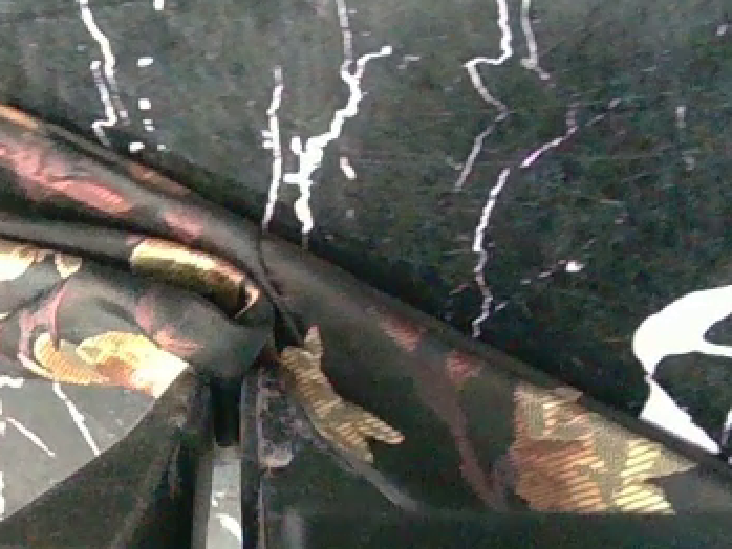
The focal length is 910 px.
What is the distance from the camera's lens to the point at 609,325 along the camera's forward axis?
12.0 cm

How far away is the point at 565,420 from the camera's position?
0.388 feet

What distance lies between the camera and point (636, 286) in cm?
11.5

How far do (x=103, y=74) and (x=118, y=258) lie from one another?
3.0 cm

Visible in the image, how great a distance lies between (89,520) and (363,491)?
0.027 m

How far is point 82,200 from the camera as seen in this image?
0.461 ft

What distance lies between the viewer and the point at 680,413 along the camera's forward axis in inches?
4.79

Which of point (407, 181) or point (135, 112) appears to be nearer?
point (407, 181)

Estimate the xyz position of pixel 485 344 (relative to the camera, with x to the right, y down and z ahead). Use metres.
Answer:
(0.017, 0.010, 0.132)

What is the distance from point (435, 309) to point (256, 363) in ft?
0.093

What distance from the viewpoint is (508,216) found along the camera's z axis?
0.119m

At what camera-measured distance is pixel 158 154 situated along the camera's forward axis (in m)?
0.146

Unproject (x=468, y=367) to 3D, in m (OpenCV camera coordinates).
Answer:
(0.013, 0.012, 0.123)

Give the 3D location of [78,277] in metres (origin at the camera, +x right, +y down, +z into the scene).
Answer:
(-0.045, 0.000, 0.137)

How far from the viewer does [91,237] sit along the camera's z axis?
13.9 cm

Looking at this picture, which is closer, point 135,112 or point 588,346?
point 588,346

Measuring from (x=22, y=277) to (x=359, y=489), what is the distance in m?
0.074

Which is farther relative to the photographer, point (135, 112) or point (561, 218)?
point (135, 112)

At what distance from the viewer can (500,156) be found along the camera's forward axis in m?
0.114

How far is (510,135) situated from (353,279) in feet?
0.113

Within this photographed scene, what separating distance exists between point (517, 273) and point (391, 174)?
21 millimetres
